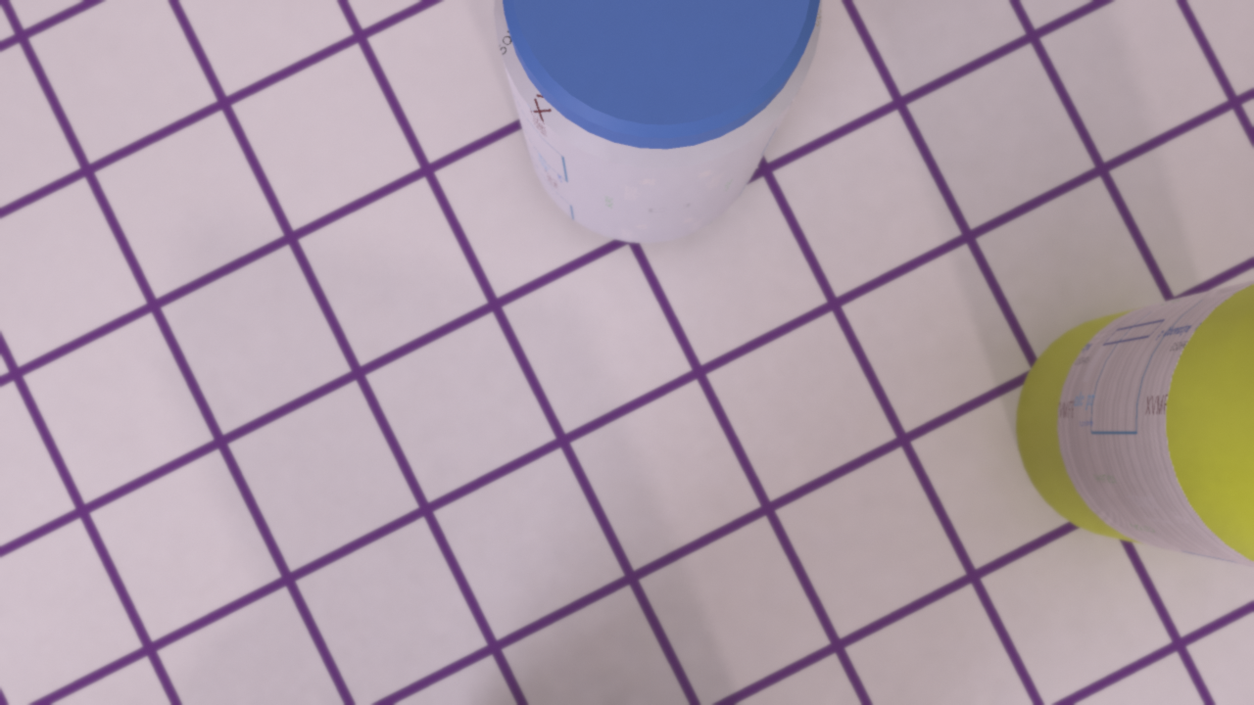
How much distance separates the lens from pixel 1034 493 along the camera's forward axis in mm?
425

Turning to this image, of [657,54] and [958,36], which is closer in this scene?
[657,54]

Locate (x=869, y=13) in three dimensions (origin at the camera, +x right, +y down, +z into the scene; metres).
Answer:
(0.065, -0.092, 0.431)

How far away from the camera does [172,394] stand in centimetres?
42.4

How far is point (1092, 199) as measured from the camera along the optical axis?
42.9 cm

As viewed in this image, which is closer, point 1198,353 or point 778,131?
point 1198,353

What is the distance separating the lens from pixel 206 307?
0.425m

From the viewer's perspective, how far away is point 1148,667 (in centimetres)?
42.3

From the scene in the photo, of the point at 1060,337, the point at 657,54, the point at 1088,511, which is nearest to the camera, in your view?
the point at 657,54

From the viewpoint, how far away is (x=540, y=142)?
0.337 m

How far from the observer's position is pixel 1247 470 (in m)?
0.281

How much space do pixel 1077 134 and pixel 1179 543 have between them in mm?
132

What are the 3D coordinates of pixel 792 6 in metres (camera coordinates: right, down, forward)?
(0.029, -0.062, 0.285)

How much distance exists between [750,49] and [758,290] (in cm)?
14.8

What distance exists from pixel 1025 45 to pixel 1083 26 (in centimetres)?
1.7

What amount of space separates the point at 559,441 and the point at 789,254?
7.9 cm

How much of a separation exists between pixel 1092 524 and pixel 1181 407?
0.104 m

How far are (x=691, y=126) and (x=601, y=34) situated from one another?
0.023 m

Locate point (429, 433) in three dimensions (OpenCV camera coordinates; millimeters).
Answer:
(-52, 21, 424)

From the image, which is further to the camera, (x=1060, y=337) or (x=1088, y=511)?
(x=1060, y=337)

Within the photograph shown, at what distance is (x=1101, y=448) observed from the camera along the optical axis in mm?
353

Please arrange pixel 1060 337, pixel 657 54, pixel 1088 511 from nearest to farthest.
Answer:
pixel 657 54
pixel 1088 511
pixel 1060 337

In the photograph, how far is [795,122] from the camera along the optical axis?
0.430 metres
